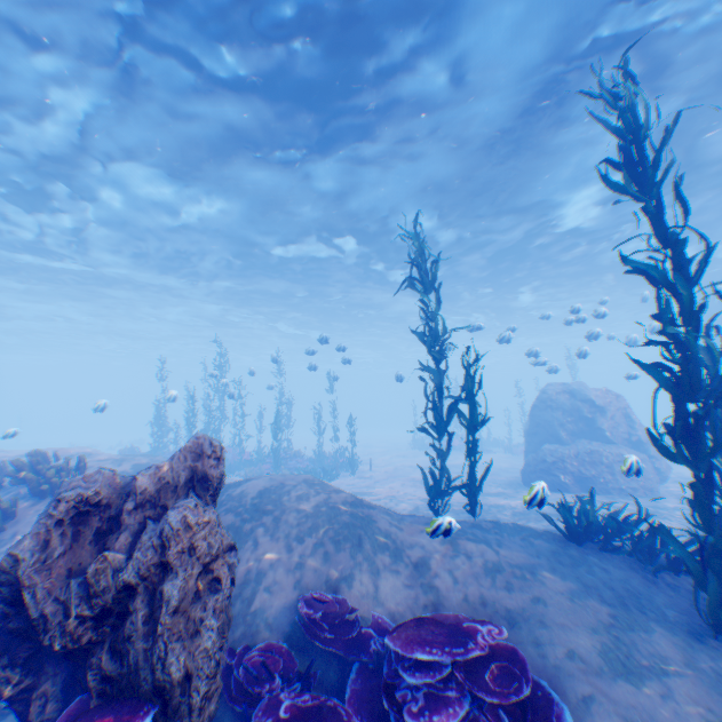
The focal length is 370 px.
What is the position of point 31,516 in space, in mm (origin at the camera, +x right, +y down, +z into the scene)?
(-6929, 3274, 7744)

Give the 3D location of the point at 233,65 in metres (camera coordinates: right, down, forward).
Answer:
(-3.47, -8.08, 10.03)

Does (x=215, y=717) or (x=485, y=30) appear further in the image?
(x=485, y=30)

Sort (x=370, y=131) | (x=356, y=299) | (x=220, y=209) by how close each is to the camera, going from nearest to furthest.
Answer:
(x=370, y=131) → (x=220, y=209) → (x=356, y=299)

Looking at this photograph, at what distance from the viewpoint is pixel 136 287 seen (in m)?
27.5

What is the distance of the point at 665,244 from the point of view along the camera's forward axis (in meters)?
5.00

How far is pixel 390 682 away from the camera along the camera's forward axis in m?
3.68

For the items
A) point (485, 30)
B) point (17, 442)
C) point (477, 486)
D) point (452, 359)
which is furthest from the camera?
point (452, 359)

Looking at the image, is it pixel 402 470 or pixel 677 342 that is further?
pixel 402 470

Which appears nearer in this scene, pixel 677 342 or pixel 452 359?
pixel 677 342

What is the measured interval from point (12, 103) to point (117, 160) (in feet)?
9.79

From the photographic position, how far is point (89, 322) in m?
37.4

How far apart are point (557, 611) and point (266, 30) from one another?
13180mm

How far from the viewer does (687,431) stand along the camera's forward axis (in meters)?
4.90

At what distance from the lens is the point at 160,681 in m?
2.97

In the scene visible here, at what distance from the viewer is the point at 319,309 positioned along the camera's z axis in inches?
1332

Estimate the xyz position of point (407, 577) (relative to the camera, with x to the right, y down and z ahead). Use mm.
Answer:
(676, 3105, 5259)

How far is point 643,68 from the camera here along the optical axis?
1019 cm

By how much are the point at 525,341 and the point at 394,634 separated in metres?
52.5

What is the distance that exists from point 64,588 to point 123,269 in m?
25.8

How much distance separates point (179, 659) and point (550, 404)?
1799cm

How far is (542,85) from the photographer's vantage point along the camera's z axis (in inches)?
422

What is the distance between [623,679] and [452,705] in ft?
6.45
